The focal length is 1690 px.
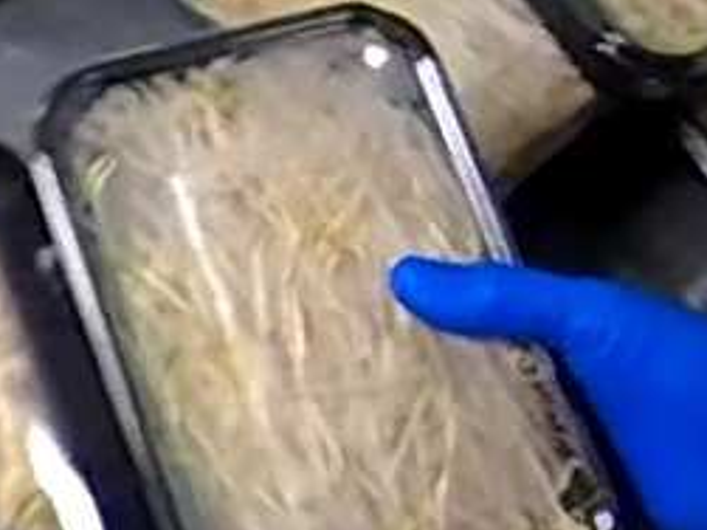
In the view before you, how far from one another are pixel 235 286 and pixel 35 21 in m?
0.259

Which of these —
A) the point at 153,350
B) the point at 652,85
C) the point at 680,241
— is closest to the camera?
the point at 153,350

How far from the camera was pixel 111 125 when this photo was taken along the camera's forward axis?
1.489 feet

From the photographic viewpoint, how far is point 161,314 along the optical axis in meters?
0.444

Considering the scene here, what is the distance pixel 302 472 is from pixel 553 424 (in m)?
0.078

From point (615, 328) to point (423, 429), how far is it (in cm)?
5.9

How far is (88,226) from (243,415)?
6.4 centimetres

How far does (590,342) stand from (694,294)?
0.233 metres

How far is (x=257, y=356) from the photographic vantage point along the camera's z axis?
0.448m

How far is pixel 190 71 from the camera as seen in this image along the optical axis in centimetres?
46.6

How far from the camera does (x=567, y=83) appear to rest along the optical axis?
0.584 metres

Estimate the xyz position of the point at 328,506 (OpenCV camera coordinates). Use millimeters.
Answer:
(-7, 62, 439)

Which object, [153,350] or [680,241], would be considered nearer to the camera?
[153,350]

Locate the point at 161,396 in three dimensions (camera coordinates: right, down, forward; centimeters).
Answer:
(-5.0, 3.4, 44.2)

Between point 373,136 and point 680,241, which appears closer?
point 373,136

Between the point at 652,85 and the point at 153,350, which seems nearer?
the point at 153,350

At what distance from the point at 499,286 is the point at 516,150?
0.434 feet

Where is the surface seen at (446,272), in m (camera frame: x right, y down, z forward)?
(0.025, 0.002, 0.461)

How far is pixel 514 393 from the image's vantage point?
0.471m

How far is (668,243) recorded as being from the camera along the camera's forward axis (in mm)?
668

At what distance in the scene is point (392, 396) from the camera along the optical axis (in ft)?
1.492

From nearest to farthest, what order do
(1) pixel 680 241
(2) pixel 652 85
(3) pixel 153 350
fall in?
(3) pixel 153 350
(2) pixel 652 85
(1) pixel 680 241

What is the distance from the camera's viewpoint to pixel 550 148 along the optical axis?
588 mm
